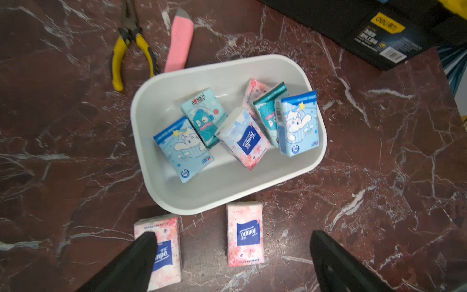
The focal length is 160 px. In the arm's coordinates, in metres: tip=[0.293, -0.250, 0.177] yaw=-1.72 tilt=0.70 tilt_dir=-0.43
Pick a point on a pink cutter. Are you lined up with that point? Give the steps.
Pink cutter: pixel (179, 43)
Going straight down, the gripper lands at: (214, 210)
Error right in the picture ~ -0.056 m
Error up in the picture ~ 0.238 m
Picture right, in the arm's axes = (cos(yaw), sin(yaw)) = (cos(-1.72), sin(-1.72)) = (-0.149, -0.989)
Picture up, in the arm's axes = (-sin(yaw), cos(yaw)) = (0.989, -0.149)
Move = error right * picture right + error up * picture up = -0.056 * (-0.149, -0.989) + 0.238 * (0.989, -0.149) = (0.244, 0.020) m
Goal = tip + move = (0.293, -0.250) + (0.244, 0.020) = (0.537, -0.230) m
Length of the move = sqrt(0.244**2 + 0.020**2) = 0.245 m
Lined up (within 0.02 m)? 0.245 >= 0.02, so no
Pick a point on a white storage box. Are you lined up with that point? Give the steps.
White storage box: pixel (214, 186)
Going straight down, the gripper lands at: (214, 210)
Error right in the picture ~ 0.007 m
Error up in the picture ~ 0.023 m
Picture right, in the arm's axes = (cos(yaw), sin(yaw)) = (cos(-1.72), sin(-1.72)) = (-0.149, -0.989)
Picture up, in the arm's axes = (-sin(yaw), cos(yaw)) = (0.989, -0.149)
Move = error right * picture right + error up * picture up = 0.007 * (-0.149, -0.989) + 0.023 * (0.989, -0.149) = (0.022, -0.010) m
Goal = tip + move = (0.293, -0.250) + (0.022, -0.010) = (0.315, -0.260) m
Length of the move = sqrt(0.022**2 + (-0.010)**2) = 0.024 m
Lined up (within 0.02 m)? 0.024 >= 0.02, so no
